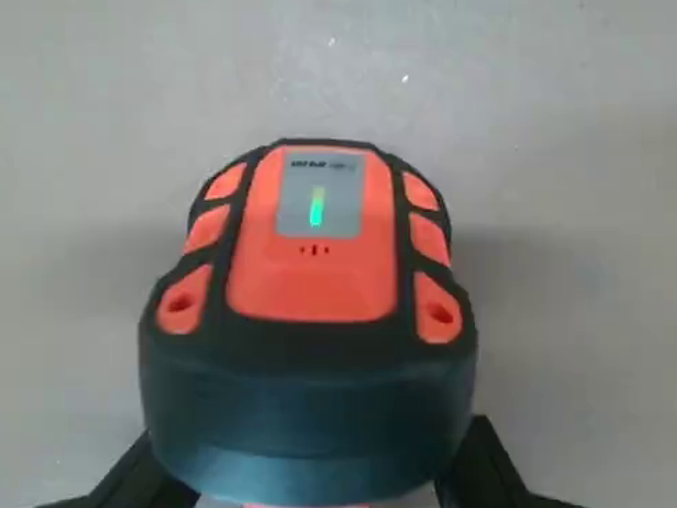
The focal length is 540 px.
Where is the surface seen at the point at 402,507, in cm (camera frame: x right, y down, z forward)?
(2.3, 9.3, 19.4)

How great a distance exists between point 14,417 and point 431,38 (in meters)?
0.194

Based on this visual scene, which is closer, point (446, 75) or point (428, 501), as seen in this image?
point (446, 75)

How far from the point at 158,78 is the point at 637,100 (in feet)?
0.513

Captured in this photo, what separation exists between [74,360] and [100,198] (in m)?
0.058

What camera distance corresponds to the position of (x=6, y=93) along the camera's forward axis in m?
0.176

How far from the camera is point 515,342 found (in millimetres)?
185

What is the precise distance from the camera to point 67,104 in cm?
17.6

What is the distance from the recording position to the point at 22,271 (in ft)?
0.604

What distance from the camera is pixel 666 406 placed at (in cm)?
18.8

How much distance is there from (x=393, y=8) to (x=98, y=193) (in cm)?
11.3

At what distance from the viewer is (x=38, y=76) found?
0.573 feet

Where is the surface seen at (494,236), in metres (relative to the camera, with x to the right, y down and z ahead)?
(0.053, -0.006, 0.180)

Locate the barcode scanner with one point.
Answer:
(309, 352)

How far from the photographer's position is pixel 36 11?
17.2 cm

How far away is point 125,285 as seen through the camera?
184mm

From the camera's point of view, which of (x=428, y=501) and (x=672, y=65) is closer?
(x=672, y=65)
